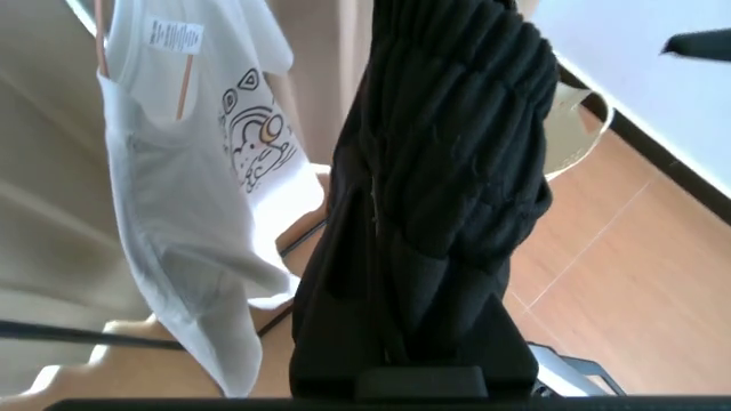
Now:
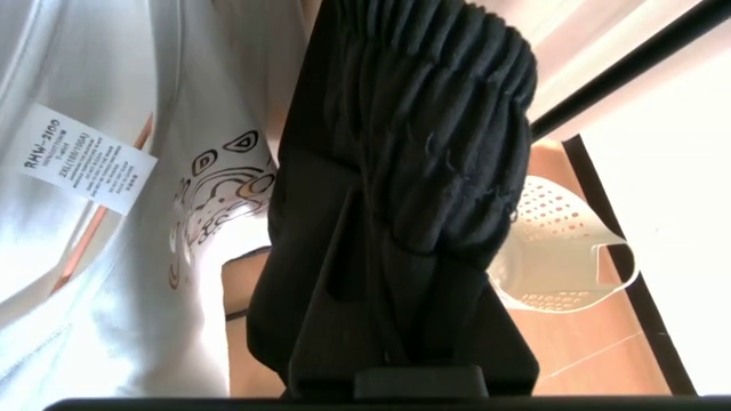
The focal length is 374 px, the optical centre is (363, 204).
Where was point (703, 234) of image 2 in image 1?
[662, 58]
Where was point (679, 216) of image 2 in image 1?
[636, 54]
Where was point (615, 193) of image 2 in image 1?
[577, 65]
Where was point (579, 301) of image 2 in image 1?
[578, 157]
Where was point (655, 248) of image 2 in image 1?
[631, 92]
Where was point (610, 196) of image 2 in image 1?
[574, 70]
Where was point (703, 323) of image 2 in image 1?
[700, 134]
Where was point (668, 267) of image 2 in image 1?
[650, 102]
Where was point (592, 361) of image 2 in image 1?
[623, 213]
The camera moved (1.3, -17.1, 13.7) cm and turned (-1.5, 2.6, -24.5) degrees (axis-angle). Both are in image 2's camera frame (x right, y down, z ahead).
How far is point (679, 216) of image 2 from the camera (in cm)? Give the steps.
In image 1: (636, 54)
Lens distortion: small
Corrected for the turn = (636, 54) rotated by (1.5, -2.6, 24.5) degrees = (651, 168)
Disparity in y = 168 − 216 = -48 px
Pixels from centre = 168 − 204 = -36 px
Depth = (focal length × move down − pixels from centre × move ahead) / disparity = (374 × (-17.1) − (-36) × 13.7) / (-48) = (-6395.4 − (-493.2)) / (-48) = -5902.2 / (-48) = 123.0 cm
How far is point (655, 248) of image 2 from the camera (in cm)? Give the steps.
In image 1: (631, 92)
Lens distortion: small
Corrected for the turn = (631, 92) rotated by (1.5, -2.6, 24.5) degrees = (631, 200)
Disparity in y = 200 − 248 = -48 px
Pixels from centre = 200 − 204 = -4 px
Depth = (focal length × move down − pixels from centre × move ahead) / disparity = (374 × (-17.1) − (-4) × 13.7) / (-48) = (-6395.4 − (-54.8)) / (-48) = -6340.6 / (-48) = 132.1 cm
